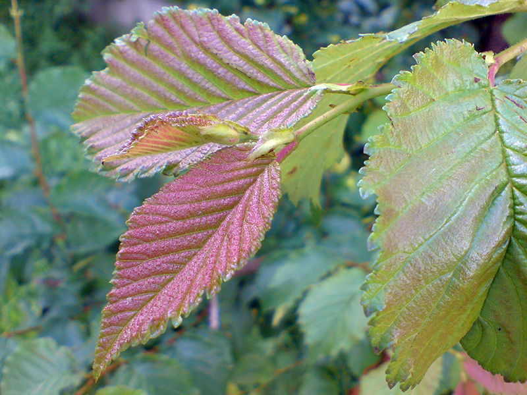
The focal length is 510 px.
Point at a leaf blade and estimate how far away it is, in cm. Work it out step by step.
Location: (435, 209)
Edge pixels: (414, 385), (453, 40)
Span in the image = sqrt((453 - 414)^2 + (385 - 40)^2) = 347 px
Real span: about 6.7 cm
Distance from the camera = focal length * real span / span in the image = 510 * 6.7 / 347 = 9.8 cm
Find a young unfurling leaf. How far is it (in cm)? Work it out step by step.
Location: (180, 135)
Edge pixels: (103, 160), (248, 128)
Span in the image = sqrt((248 - 103)^2 + (160 - 128)^2) = 148 px
Real span: about 2.9 cm
Distance from the camera = focal length * real span / span in the image = 510 * 2.9 / 148 = 10.0 cm
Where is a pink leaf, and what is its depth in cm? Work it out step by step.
Location: (190, 84)
Edge pixels: (74, 114), (305, 58)
Span in the image = sqrt((305 - 74)^2 + (114 - 58)^2) = 238 px
Real span: about 5.8 cm
Distance from the camera = focal length * real span / span in the image = 510 * 5.8 / 238 = 12.4 cm
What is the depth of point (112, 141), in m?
0.127
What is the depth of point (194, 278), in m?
0.097
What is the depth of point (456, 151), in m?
0.100
